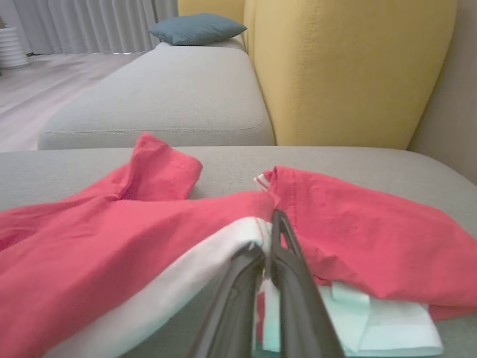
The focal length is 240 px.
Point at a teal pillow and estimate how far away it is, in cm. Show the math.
Location: (203, 29)
Edges: (155, 36), (240, 23)
Apparent size = sqrt((240 - 155)^2 + (36 - 23)^2) = 86 px
Physical size ≈ 53.2 cm
Distance from the camera = focal length * physical size / apparent size = 240 * 53.2 / 86 = 148.5 cm
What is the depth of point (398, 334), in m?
0.170
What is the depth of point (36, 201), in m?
0.271
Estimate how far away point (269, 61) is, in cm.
72.1
